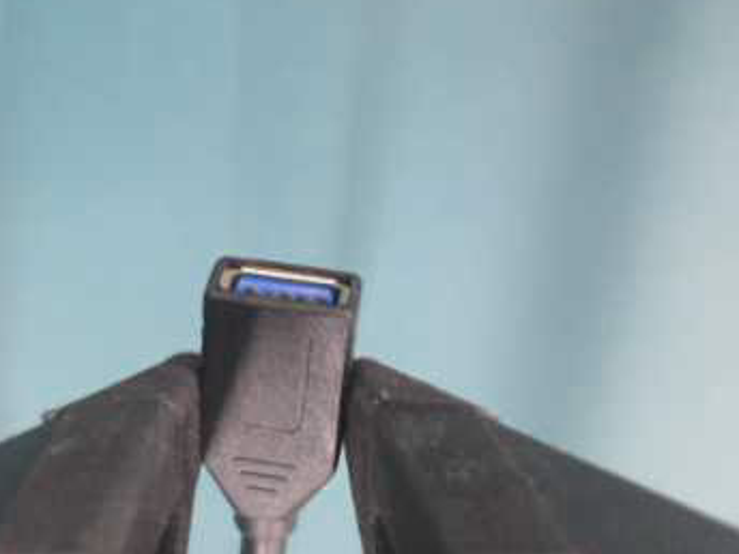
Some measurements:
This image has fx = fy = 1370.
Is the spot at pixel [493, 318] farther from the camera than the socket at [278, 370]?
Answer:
Yes
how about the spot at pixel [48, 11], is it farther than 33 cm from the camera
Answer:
No
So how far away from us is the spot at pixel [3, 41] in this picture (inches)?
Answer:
8.4 in
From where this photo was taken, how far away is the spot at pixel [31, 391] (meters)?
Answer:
0.233 m
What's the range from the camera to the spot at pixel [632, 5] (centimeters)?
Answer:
23.3 cm
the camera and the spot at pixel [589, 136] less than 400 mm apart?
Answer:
Yes
